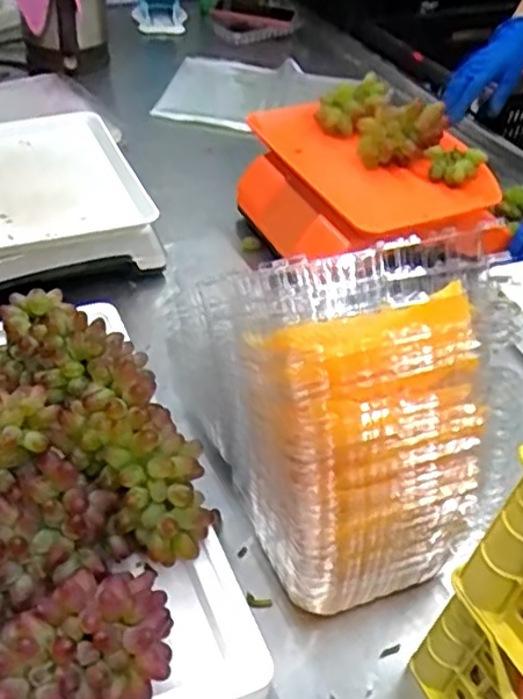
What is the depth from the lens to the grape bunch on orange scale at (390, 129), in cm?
84.4
